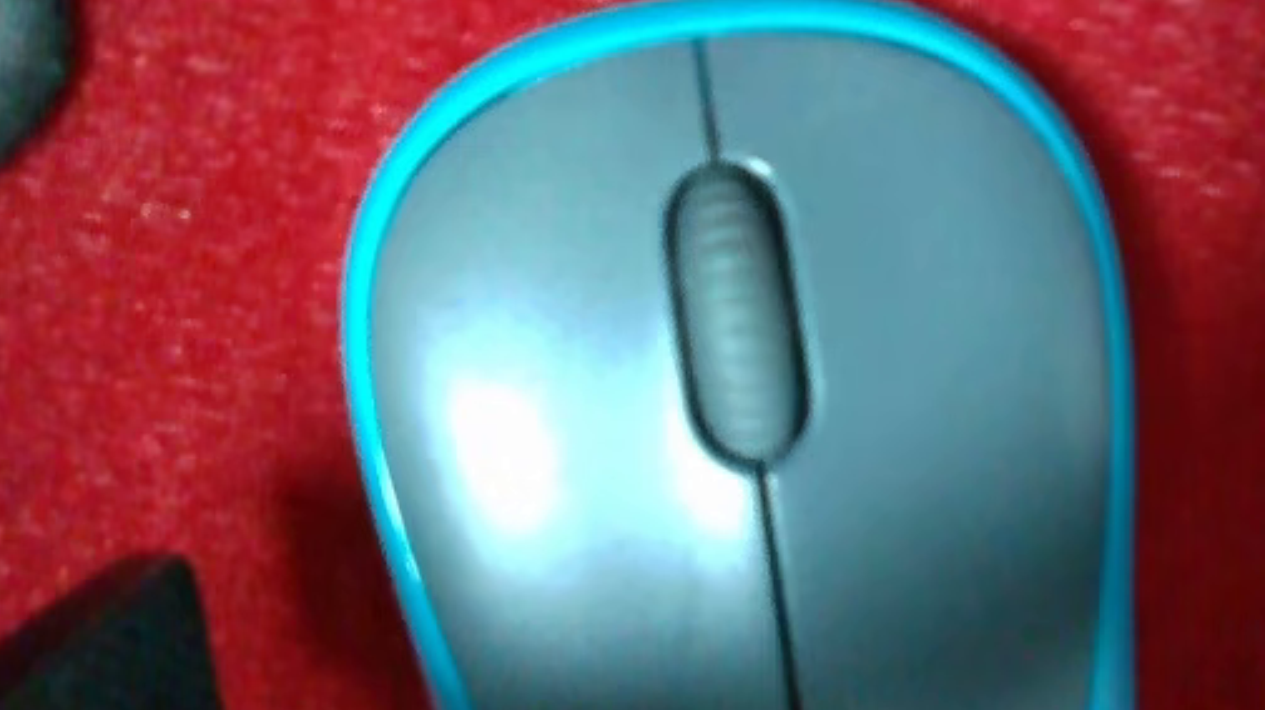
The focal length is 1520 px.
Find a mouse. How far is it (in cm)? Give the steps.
Position in the image: (741, 352)
Edge pixels: (353, 426), (1133, 421)
Apparent size = √((1133 − 353)² + (426 − 421)²) = 780 px
Actual size ≈ 5.7 cm
Depth = focal length × actual size / apparent size = 1520 × 5.7 / 780 = 11.1 cm
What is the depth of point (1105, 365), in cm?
11.1
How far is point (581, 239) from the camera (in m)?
0.105
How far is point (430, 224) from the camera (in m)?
0.106
